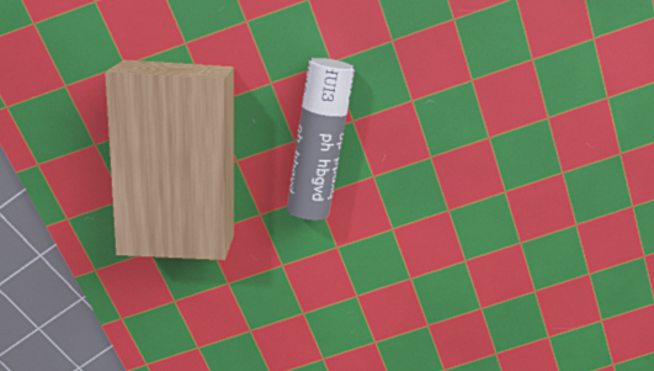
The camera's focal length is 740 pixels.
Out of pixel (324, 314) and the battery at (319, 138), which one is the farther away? Pixel (324, 314)
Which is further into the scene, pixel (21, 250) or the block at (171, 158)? Pixel (21, 250)
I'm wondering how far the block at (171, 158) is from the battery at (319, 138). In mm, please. 59 millimetres
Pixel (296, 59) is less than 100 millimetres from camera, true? No
